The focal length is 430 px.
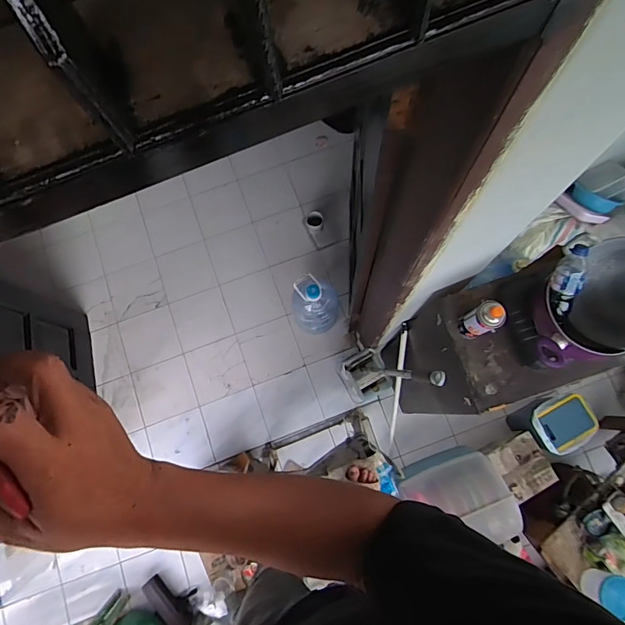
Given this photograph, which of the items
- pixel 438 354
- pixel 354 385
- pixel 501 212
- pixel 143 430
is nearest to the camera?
pixel 501 212

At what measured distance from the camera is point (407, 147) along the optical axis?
0.658 metres

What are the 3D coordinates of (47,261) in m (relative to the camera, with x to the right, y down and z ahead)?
(-1.426, -0.274, 2.310)

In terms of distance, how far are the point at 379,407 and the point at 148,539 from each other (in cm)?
203.5

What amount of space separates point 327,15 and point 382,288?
99.5 centimetres

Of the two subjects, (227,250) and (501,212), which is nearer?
(501,212)

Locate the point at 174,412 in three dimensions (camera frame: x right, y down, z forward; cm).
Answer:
(-70.9, 51.7, 221.0)

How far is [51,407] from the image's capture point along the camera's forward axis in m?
0.232

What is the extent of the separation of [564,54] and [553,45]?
0.028 metres

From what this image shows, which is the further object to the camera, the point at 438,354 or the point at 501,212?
the point at 438,354

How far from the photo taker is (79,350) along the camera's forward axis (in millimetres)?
2267

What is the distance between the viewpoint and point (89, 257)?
2320mm

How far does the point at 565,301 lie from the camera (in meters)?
1.042

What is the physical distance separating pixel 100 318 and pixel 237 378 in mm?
795

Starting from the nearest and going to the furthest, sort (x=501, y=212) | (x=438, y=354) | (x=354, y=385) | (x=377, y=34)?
1. (x=377, y=34)
2. (x=501, y=212)
3. (x=438, y=354)
4. (x=354, y=385)

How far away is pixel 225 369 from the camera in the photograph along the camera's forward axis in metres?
2.230

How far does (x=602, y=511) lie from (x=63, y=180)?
2.624 meters

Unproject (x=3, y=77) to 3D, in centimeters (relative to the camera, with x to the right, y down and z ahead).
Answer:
(-21.1, -16.1, 29.3)

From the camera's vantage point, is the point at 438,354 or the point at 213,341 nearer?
the point at 438,354

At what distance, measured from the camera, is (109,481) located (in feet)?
0.839

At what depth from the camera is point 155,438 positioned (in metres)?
2.201

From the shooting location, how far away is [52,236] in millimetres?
2317

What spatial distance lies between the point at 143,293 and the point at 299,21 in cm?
221.1
